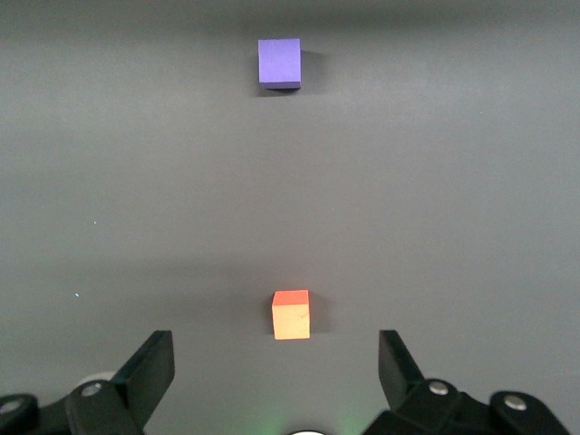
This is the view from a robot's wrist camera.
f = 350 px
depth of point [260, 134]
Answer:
~58.8 centimeters
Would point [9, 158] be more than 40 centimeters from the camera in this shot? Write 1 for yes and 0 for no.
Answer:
1
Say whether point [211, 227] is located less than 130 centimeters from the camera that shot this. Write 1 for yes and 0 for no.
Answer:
1
